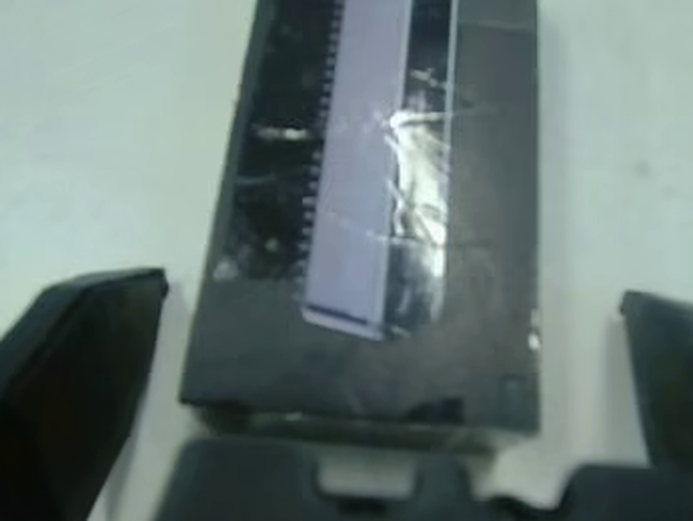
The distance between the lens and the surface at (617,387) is 11 centimeters.
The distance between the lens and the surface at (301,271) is 10 centimeters.
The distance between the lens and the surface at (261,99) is 11 centimeters.
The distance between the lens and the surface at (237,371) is 9 centimeters.
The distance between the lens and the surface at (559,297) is 12 centimeters.
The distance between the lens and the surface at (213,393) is 9 centimeters.
